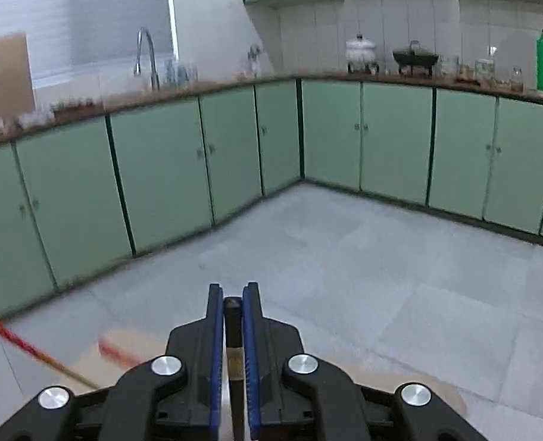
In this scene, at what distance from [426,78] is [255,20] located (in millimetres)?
1484

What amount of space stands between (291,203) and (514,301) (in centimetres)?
147.5

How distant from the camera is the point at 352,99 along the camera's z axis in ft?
7.05

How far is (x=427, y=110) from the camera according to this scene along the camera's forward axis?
1.86 m

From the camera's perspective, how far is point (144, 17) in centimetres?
192.6

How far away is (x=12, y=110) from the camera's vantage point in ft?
4.07

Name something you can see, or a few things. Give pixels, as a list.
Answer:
- stick (236,420)

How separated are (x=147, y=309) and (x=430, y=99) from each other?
1.78 meters

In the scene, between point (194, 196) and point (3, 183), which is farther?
point (194, 196)

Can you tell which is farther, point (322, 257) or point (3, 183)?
point (322, 257)

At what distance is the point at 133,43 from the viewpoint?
6.309 feet

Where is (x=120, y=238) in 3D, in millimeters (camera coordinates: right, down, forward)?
(-711, 93, 1625)

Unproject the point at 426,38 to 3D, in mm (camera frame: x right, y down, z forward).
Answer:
(1102, -1227, 2139)

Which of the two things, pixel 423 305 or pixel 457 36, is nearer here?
pixel 423 305

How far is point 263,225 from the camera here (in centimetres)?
207.7

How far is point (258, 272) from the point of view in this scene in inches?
64.78

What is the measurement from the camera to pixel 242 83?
1.96 m

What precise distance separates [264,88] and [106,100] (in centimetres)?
94.6
